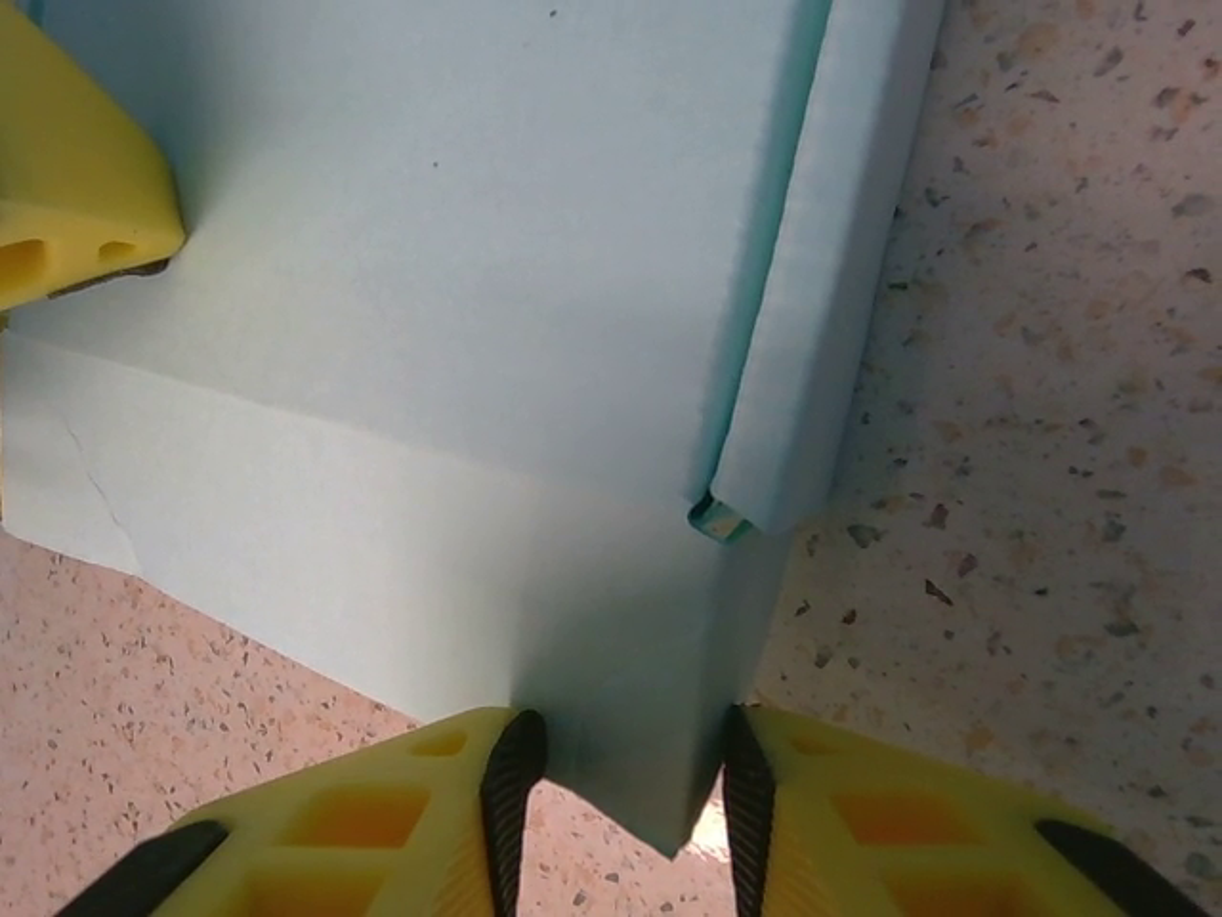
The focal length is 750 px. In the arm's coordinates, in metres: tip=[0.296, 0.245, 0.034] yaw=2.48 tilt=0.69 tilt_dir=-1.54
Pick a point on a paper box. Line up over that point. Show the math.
Paper box: at (520, 285)
Where the gripper would land: (624, 744)
Error right in the image ≈ -0.006 m
Error up in the image ≈ 0.055 m
Image right, in the arm's axes = (cos(yaw), sin(yaw)) = (cos(2.48), sin(2.48)) = (-0.789, 0.614)
Image up, in the arm's axes = (-sin(yaw), cos(yaw)) = (-0.614, -0.789)
Move = error right × image right + error up × image up = -0.006 × (-0.789, 0.614) + 0.055 × (-0.614, -0.789) = (-0.029, -0.047) m
Goal = tip + move = (0.296, 0.245) + (-0.029, -0.047) = (0.267, 0.198) m
Length of the move = √((-0.029)² + (-0.047)²) = 0.055 m
Lined up before the move (within 0.02 m)? 0.055 ≥ 0.02, so no
